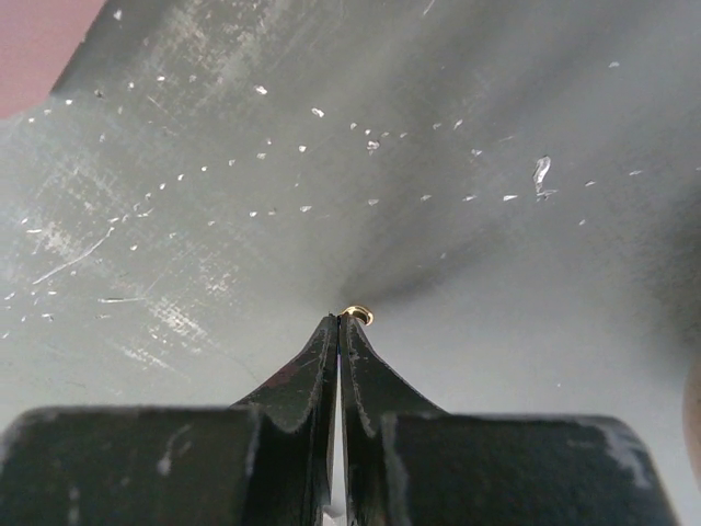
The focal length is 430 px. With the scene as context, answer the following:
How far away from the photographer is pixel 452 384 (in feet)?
0.590

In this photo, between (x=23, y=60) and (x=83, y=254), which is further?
(x=83, y=254)

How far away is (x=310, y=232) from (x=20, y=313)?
125 mm

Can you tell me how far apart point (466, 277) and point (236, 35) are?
10.0 cm

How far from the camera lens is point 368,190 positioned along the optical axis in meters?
0.129

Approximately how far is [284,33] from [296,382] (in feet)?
0.272

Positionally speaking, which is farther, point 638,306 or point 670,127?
point 638,306

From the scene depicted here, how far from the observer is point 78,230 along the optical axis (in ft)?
0.469

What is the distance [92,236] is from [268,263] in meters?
0.060

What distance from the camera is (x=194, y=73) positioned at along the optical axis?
111mm

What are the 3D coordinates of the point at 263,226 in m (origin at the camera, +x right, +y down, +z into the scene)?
(-0.028, -0.013, 0.138)

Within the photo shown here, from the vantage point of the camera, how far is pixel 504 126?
0.115m

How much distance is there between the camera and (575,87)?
0.108m

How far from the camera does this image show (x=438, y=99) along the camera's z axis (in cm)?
11.2

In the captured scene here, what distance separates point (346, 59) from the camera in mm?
108

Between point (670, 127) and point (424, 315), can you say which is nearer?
point (670, 127)

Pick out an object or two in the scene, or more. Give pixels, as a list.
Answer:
- tiny gold ring (360, 315)

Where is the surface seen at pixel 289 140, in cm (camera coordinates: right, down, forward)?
(-1.7, -3.5, 12.1)
